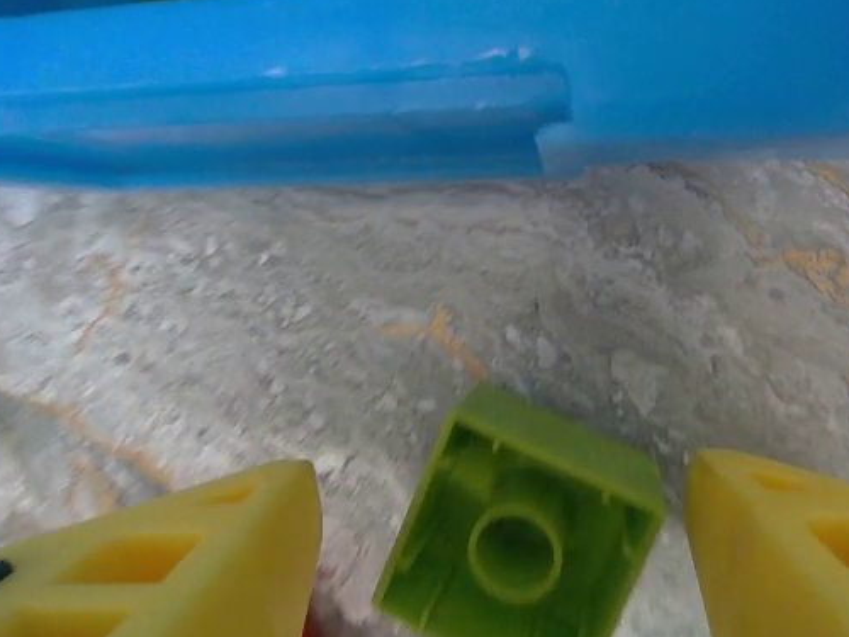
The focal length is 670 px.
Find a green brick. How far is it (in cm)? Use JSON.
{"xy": [535, 515], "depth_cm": 9.0}
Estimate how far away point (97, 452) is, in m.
0.129
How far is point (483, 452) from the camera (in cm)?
9.9
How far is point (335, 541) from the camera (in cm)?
11.9
